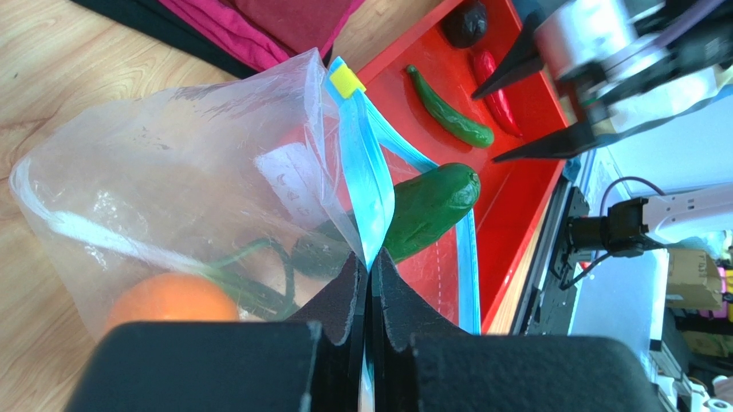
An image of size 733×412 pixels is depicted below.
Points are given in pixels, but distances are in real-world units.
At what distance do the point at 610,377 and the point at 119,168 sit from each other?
312 millimetres

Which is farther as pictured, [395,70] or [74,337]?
[395,70]

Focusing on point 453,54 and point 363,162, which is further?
point 453,54

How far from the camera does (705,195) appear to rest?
50.7 cm

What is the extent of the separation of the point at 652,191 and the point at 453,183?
0.897 metres

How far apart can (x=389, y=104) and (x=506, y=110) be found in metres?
0.228

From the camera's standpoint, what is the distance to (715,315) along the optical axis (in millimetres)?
3064

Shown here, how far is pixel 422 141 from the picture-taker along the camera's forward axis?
18.97 inches

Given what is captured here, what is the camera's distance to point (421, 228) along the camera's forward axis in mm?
192

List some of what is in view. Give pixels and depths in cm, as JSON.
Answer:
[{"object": "orange fruit", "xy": [168, 302], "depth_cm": 22.9}, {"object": "thick green vegetable", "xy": [430, 204], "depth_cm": 19.0}, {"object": "red chili", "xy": [501, 109], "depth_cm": 57.6}, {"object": "bag", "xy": [154, 171], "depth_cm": 27.4}]

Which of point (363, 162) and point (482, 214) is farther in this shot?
point (482, 214)

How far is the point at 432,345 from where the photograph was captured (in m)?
0.033

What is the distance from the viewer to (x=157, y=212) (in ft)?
0.876

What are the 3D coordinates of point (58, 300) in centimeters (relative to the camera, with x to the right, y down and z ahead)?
(-21.1, 6.1, 24.7)

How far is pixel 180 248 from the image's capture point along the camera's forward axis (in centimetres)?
26.2

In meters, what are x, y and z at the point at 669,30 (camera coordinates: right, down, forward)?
(0.212, -0.128, 0.262)

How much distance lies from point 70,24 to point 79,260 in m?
0.170

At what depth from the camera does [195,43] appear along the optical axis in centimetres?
31.1
